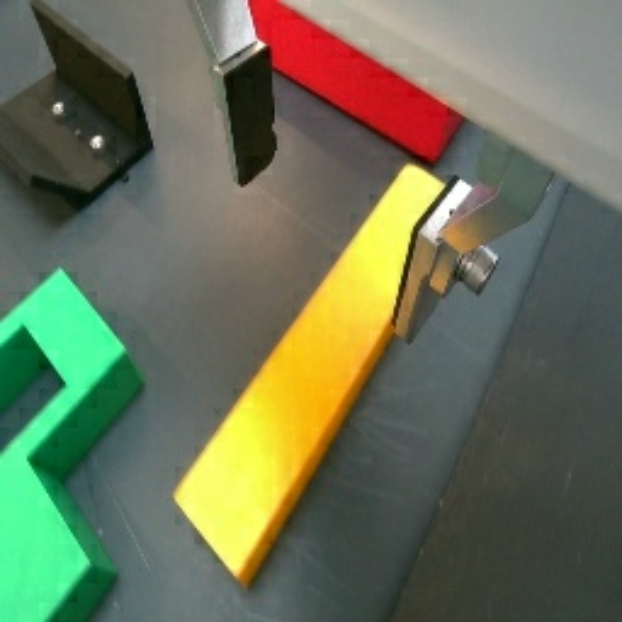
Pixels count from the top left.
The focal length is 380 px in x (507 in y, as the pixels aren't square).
In this picture, how far from the camera is pixel (304, 139) (metres)? Answer: Approximately 0.304m.
How far off is pixel (346, 421) from whoever took this picture (metres)? Answer: Around 0.209m.
What is the depth value of pixel (363, 105) (metres)? Answer: It's about 0.302m away.
Give me the range from the camera to pixel (302, 601). Give it in metres. Answer: It's about 0.173m away.
Which of these two is further from the camera: pixel (470, 572), pixel (382, 489)? Answer: Pixel (382, 489) is further away.
Please tell me the depth of pixel (44, 343) as seen from the camera. Give it in metres. Answer: 0.191m.
What's the as-the-crow-flies distance from pixel (363, 105) to pixel (382, 489) (metres)? Answer: Estimated: 0.220m.
